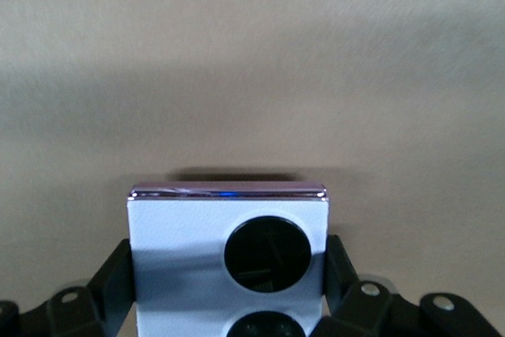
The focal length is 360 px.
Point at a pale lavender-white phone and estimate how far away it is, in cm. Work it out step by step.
Pixel: (228, 250)
Opposite edges: (133, 259), (323, 259)
Apparent span = 323 - 133 = 190 px
Actual span: about 7.0 cm
Depth = focal length * actual span / apparent span = 360 * 7.0 / 190 = 13.3 cm
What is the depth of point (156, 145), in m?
0.151
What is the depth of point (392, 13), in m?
0.142
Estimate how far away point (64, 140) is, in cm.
15.0
